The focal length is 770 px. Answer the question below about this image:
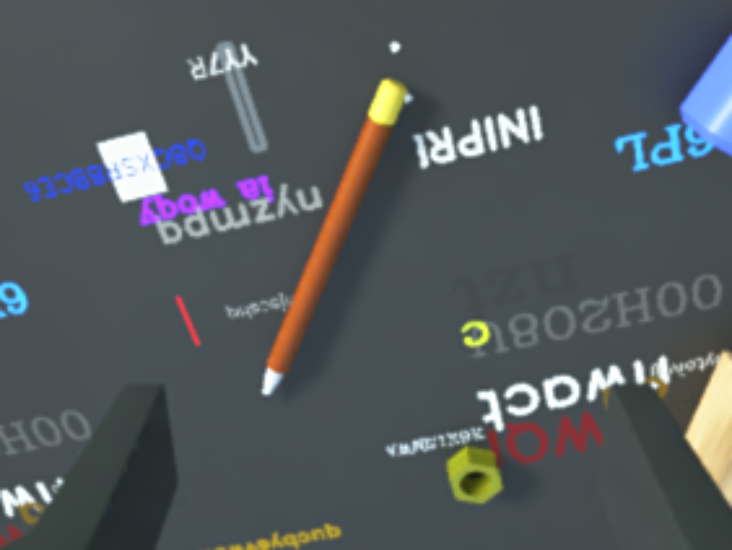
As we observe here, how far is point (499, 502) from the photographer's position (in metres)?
0.28

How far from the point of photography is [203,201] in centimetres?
22.3

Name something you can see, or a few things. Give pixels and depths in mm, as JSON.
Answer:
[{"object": "pen", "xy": [336, 229], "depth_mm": 219}, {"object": "nut", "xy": [473, 486], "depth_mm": 268}]

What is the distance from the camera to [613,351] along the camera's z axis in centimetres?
24.5

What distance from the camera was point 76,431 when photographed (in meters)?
0.27
